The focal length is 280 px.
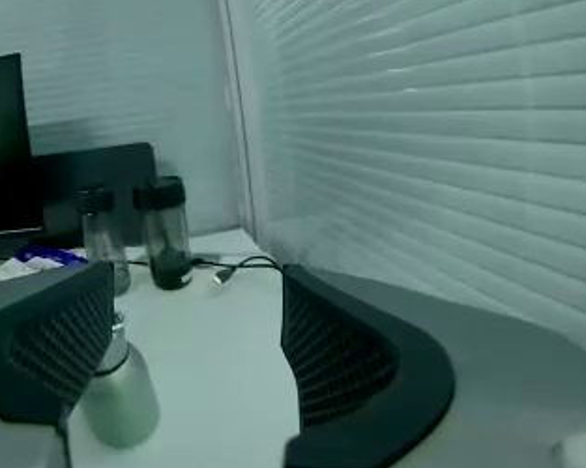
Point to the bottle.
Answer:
(122, 397)

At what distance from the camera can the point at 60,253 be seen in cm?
47.8

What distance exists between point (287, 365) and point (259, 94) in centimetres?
52.0

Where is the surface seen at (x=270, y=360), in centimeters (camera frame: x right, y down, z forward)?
(-2.1, 15.8, 37.1)

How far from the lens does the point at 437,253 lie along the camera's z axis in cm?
29.7

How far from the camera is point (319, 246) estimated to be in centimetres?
52.9

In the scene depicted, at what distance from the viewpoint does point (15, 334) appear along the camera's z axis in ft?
0.139

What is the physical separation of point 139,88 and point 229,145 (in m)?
0.266

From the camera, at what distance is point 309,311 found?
0.096 meters

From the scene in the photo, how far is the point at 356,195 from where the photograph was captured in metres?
0.398

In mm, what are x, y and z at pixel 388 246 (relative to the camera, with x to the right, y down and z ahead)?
(112, 17, 361)

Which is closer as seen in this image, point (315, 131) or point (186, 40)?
point (315, 131)

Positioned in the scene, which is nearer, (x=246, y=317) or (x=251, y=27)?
(x=246, y=317)

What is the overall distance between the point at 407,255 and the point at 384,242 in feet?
0.119

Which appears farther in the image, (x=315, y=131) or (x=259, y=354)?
(x=315, y=131)

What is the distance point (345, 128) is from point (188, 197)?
453 mm

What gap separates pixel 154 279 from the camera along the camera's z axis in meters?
0.488

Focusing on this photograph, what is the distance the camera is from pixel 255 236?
2.485ft
